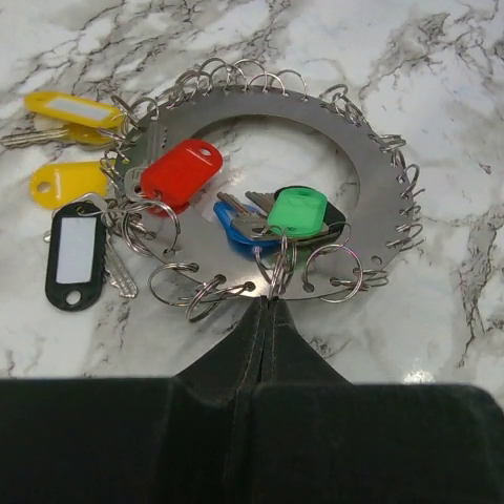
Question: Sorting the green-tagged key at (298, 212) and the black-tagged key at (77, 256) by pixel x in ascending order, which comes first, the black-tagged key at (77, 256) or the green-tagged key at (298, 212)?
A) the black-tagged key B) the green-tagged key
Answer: A

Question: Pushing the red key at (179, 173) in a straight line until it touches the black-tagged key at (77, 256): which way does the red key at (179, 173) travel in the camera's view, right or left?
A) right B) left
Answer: B

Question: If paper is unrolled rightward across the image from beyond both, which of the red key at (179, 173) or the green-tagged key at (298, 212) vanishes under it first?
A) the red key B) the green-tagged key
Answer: A

